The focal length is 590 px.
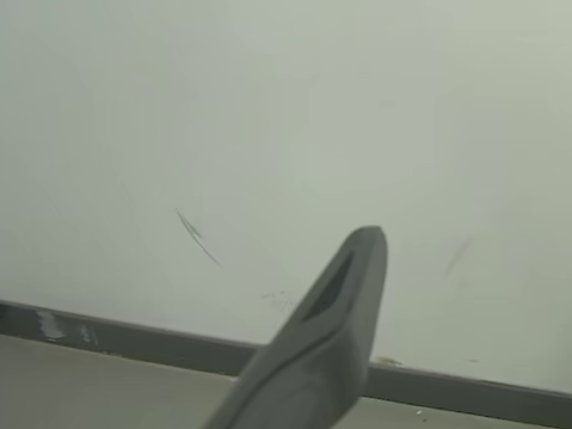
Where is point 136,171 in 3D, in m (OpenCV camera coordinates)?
(-0.134, -0.039, 0.637)

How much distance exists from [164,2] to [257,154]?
0.137 m

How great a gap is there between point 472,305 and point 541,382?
0.112 metres

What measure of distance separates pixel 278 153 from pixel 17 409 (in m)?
0.393

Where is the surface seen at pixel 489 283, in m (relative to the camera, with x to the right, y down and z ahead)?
(0.180, 0.061, 0.523)

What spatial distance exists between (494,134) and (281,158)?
0.193 meters

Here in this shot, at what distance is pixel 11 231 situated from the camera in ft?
2.442

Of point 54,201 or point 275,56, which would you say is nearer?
point 275,56

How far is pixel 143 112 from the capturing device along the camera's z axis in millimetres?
605

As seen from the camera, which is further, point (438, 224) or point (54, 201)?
point (54, 201)

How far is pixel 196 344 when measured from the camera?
706 millimetres

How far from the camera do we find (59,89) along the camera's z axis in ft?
2.077

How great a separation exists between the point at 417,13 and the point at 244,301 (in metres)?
0.343

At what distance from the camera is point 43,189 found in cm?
69.8

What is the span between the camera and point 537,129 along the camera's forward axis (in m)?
0.446

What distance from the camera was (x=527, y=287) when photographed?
507 millimetres

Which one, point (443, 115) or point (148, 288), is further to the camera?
point (148, 288)

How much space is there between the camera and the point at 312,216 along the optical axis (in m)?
0.575

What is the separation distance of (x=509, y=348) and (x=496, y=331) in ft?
0.074

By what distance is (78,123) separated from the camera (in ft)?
2.105

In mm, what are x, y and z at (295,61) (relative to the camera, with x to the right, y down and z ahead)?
(10, -124, 517)
